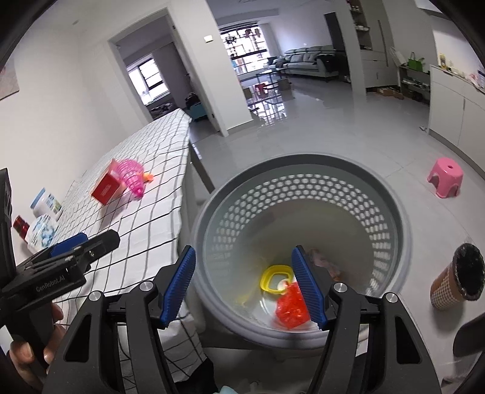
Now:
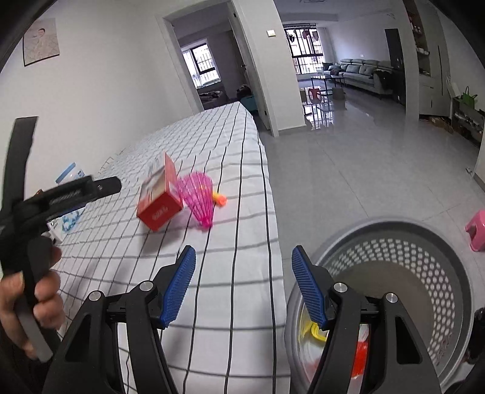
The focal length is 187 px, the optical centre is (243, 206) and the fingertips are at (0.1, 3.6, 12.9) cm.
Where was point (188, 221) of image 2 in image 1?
[129, 198]
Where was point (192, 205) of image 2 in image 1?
[127, 181]
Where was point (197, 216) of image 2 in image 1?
[132, 190]
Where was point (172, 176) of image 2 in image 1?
[115, 168]
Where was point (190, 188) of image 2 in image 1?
[124, 170]
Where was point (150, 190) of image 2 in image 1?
[99, 179]
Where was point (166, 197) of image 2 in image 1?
[108, 177]
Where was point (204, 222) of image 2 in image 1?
[137, 193]
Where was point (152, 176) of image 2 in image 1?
[102, 173]
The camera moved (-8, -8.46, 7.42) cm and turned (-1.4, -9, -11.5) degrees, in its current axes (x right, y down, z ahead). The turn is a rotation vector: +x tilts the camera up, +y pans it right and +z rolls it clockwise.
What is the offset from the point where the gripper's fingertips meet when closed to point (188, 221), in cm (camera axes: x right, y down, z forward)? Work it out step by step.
In image 1: (129, 198)
Lens distortion: too large to triangulate
Depth by eye ≈ 26.9 cm
Right of the camera ≈ -8.1 cm
Down from the camera ≈ 2.2 cm
Offset = (right, down, depth) − fingertips = (-8.1, 2.2, 26.9) − (0.1, 3.6, 12.9) = (-8.2, -1.4, 14.0) cm
If I closed now, would that point be between the fingertips? no
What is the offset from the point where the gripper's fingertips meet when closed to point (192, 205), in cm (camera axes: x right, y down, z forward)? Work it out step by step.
In image 1: (127, 181)
Lens distortion: too large to triangulate
Depth by eye ≈ 23.4 cm
Right of the camera ≈ -6.6 cm
Down from the camera ≈ -0.2 cm
Offset = (right, down, depth) − fingertips = (-6.6, -0.2, 23.4) − (0.1, 3.6, 12.9) = (-6.7, -3.8, 10.5) cm
If I closed now, would that point be between the fingertips? no
